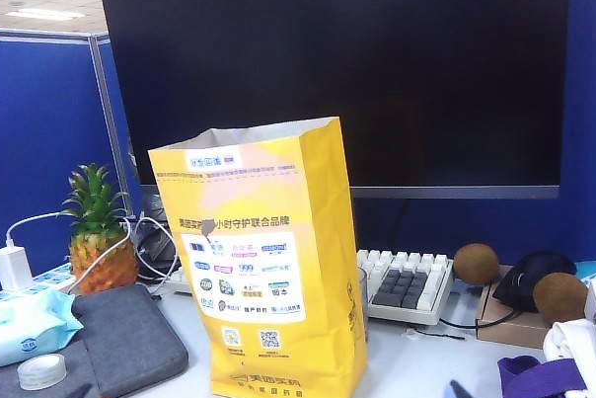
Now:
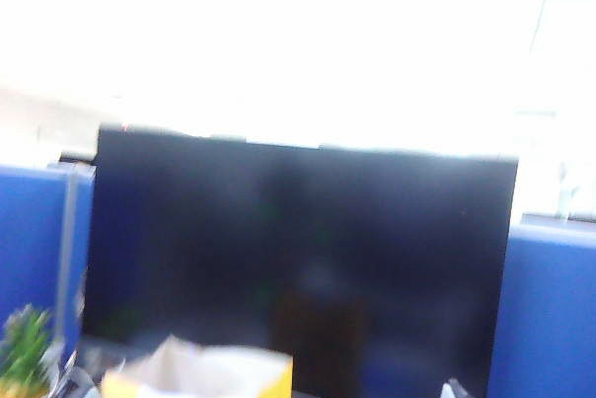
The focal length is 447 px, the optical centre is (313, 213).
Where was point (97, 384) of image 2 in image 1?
[169, 226]
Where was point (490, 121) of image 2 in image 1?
out of view
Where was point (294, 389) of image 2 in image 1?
[352, 179]
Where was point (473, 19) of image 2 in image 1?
out of view
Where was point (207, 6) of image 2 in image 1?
out of view
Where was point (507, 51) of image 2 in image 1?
out of view
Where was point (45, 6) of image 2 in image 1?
out of view
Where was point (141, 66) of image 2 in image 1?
out of view
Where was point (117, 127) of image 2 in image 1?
out of view
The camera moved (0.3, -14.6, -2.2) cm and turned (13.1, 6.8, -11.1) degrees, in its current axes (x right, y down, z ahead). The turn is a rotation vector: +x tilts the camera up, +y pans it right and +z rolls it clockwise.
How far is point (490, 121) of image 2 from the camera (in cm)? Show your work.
Match in image 1: out of view, so can't triangulate
Depth ≈ 322.5 cm
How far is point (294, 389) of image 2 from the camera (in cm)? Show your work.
Match in image 1: (352, 179)
Lens distortion: small
Corrected for the turn = (352, 179) rotated by (-13.1, -6.8, 11.1) degrees = (295, 284)
Parallax in y = 284 - 389 = -105 px
Pixels from centre = 284 - 213 = 71 px
Depth = (focal length · move down - pixels from centre · move ahead) / parallax = (447 · (-14.6) - 71 · (-2.2)) / (-105) = (-6526.2 - (-156.2)) / (-105) = -6370 / (-105) = 60.7 cm
